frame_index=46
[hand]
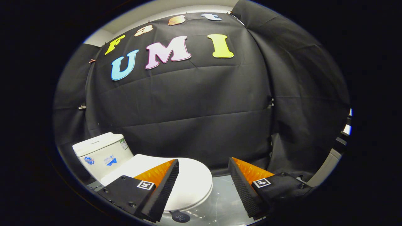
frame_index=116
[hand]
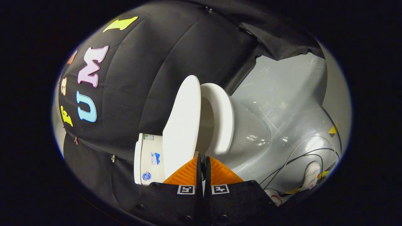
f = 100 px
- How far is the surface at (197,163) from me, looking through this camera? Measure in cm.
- 11.9 cm
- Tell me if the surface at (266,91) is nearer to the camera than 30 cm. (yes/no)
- No
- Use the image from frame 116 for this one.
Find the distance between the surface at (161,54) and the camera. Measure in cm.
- 46.7 cm
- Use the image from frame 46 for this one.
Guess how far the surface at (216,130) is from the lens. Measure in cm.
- 69.4 cm
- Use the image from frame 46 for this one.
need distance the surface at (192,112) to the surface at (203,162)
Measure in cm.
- 44.7 cm
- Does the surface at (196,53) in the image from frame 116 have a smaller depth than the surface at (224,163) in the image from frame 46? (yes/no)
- Yes
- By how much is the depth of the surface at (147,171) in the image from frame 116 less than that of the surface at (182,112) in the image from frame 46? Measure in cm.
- 29.7 cm
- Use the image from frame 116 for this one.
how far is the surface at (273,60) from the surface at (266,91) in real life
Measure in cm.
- 33.5 cm
